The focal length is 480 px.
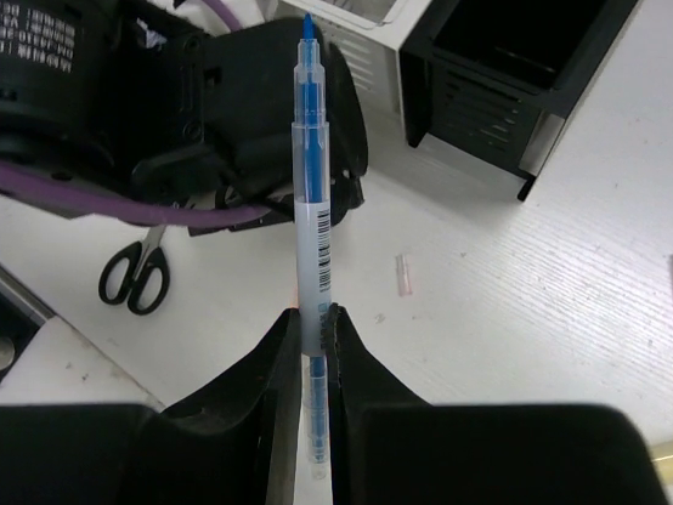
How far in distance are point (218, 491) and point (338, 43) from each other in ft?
1.103

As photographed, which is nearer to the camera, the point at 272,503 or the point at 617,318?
the point at 272,503

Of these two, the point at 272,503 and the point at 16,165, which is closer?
the point at 272,503

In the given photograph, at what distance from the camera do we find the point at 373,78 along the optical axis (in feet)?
1.182

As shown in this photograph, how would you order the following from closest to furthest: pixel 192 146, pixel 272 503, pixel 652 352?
pixel 272 503
pixel 192 146
pixel 652 352

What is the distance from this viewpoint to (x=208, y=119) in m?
0.171

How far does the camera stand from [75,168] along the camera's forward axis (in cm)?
15.3

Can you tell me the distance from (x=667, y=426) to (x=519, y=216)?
179 millimetres

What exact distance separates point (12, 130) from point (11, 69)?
1.7cm

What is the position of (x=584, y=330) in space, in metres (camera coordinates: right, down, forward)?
(0.183, 0.058, 0.352)

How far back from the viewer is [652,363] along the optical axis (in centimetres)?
33.8

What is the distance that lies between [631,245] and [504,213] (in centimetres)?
9.5

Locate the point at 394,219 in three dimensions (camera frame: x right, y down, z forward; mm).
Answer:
(48, -28, 400)

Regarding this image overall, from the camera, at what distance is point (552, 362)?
1.151ft

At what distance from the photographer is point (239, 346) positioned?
1.301ft

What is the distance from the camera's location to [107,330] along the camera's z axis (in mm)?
422

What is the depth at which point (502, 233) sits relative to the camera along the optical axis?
38.1cm

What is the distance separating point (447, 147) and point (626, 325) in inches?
7.64

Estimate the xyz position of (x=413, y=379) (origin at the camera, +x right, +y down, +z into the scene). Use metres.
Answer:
(0.059, 0.097, 0.365)

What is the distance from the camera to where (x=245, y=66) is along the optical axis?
0.173 meters

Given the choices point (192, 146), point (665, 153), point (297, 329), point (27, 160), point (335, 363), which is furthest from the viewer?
point (665, 153)

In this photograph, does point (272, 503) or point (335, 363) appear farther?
point (335, 363)

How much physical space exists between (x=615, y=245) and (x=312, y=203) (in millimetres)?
320
